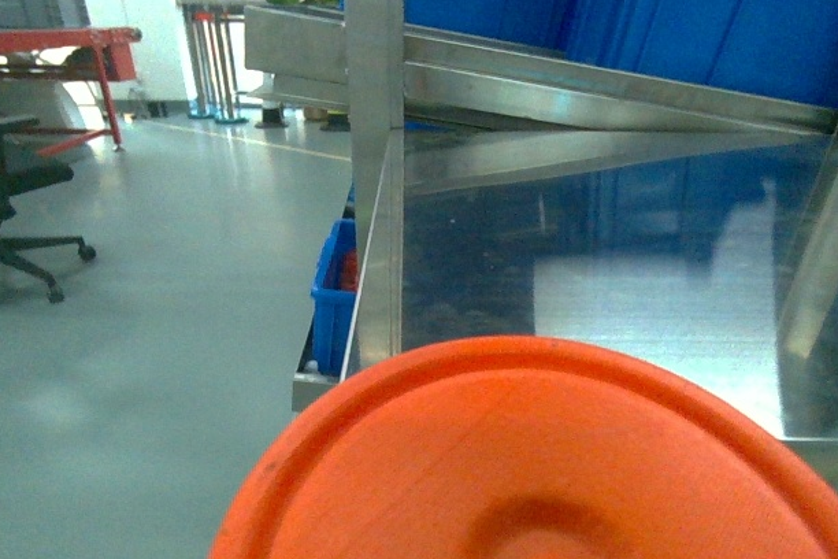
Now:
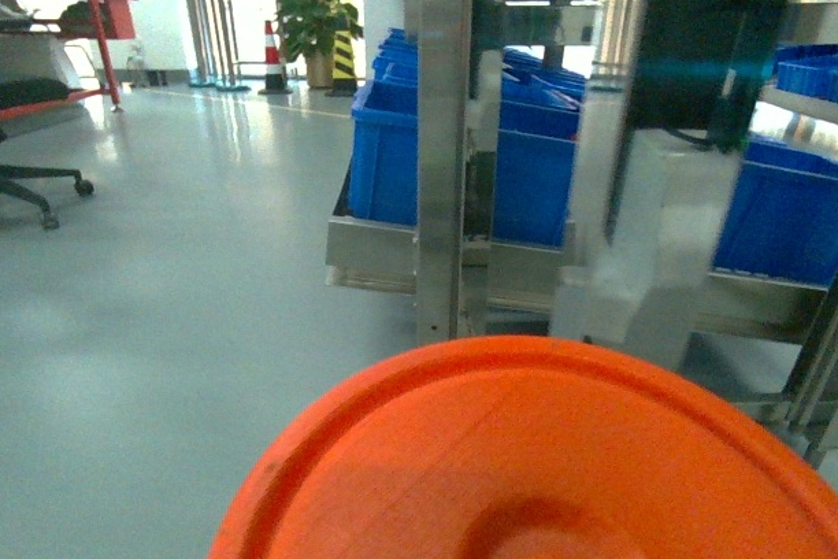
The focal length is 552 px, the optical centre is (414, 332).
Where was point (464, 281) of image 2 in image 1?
hidden
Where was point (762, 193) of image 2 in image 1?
hidden
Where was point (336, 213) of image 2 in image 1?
[301, 366]
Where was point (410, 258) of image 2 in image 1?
hidden
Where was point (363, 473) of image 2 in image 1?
moved
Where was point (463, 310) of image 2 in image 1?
hidden
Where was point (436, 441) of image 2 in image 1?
moved
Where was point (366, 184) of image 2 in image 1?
[328, 342]
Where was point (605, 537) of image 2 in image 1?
on the gripper
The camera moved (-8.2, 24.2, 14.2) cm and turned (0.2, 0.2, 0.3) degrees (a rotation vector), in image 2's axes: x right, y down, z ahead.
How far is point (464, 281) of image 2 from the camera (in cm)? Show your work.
Same point in image 1: hidden, so can't triangulate
Depth ~ 72.2 cm
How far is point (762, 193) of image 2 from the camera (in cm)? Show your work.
Same point in image 1: hidden, so can't triangulate
Depth ~ 83.2 cm
